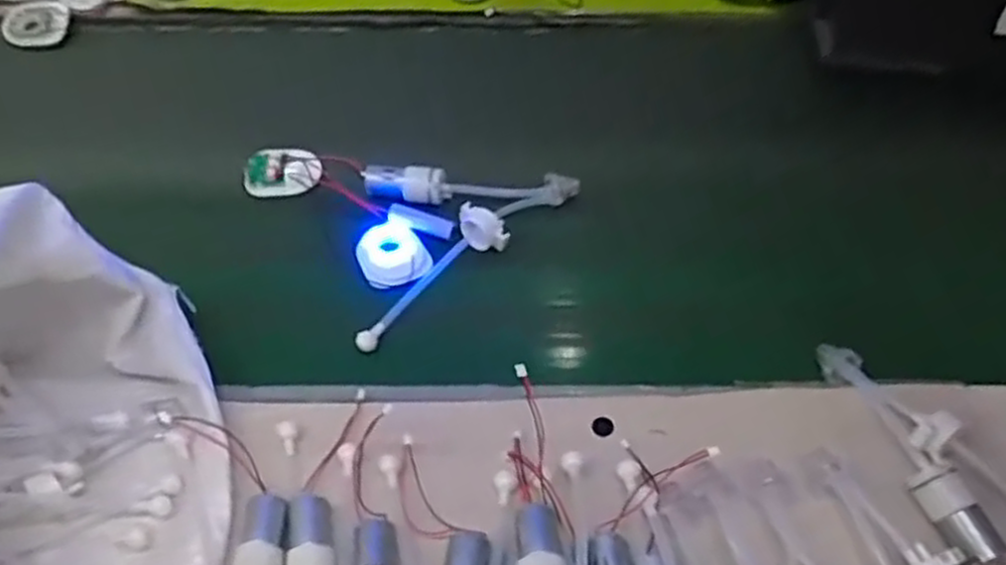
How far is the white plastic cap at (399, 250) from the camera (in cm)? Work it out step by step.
Endpoints: (372, 226), (409, 283)
Physical size ~ 4.9 cm
Size in the image = sqrt((409 - 372)**2 + (283 - 226)**2) = 68 px
Focal length ~ 790 px
Depth = focal length * physical size / size in the image = 790 * 4.9 / 68 = 56.9 cm
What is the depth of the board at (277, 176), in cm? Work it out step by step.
Endpoints: (243, 172), (323, 172)
Physical size ~ 6.3 cm
Size in the image = 323 - 243 = 80 px
Depth = focal length * physical size / size in the image = 790 * 6.3 / 80 = 62.2 cm
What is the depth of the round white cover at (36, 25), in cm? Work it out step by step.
Endpoints: (0, 24), (70, 24)
Physical size ~ 6.4 cm
Size in the image = 70 - 0 = 70 px
Depth = focal length * physical size / size in the image = 790 * 6.4 / 70 = 72.2 cm
